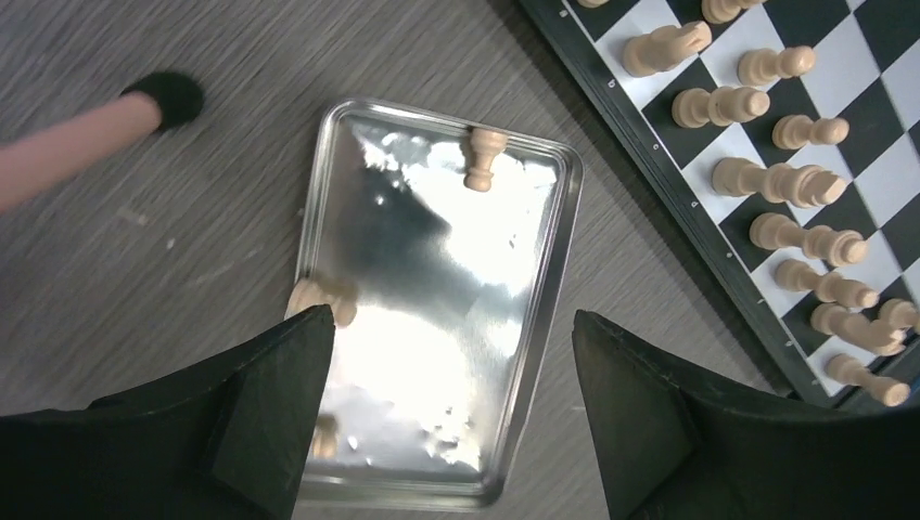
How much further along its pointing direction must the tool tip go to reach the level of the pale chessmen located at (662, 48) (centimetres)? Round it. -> The pale chessmen located at (662, 48) is 9 cm ahead.
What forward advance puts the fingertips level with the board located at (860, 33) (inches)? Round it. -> Looks like 5 in.
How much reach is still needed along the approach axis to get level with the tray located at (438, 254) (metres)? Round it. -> Looks like 0.06 m.
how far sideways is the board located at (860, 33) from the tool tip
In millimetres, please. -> From here, 191 mm right.
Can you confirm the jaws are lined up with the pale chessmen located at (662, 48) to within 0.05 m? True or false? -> false
